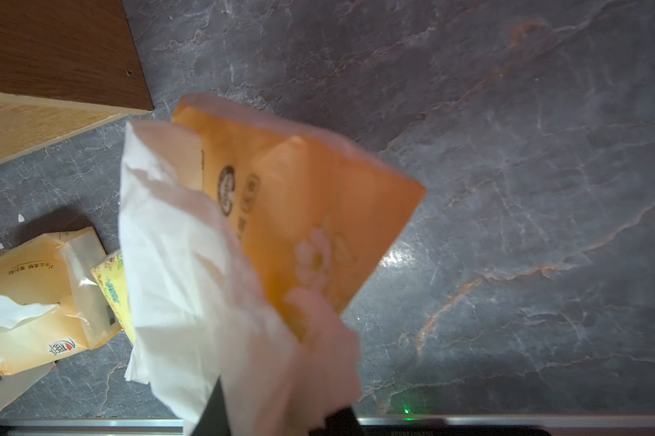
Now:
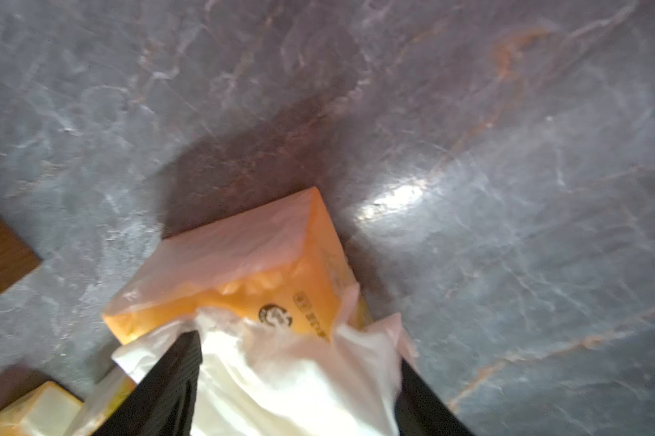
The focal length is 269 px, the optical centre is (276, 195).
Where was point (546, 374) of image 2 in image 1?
[511, 298]
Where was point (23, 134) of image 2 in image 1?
[194, 7]
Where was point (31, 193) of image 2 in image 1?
[174, 51]
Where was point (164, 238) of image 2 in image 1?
[257, 109]
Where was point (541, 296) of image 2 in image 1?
[516, 219]
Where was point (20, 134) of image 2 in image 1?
[191, 7]
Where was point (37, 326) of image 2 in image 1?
[112, 170]
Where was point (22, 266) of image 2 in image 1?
[142, 102]
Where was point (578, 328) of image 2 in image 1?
[538, 254]
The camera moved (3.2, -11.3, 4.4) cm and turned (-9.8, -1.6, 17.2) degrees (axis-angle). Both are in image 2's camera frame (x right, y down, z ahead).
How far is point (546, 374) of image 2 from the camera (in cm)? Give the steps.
In image 1: (511, 298)
Lens distortion: small, but non-square pixels can throw off triangulation
Depth by eye ≈ 15.3 cm
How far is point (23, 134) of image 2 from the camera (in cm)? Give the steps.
In image 1: (194, 7)
Lens distortion: small, but non-square pixels can throw off triangulation
Depth by eye ≈ 13.9 cm
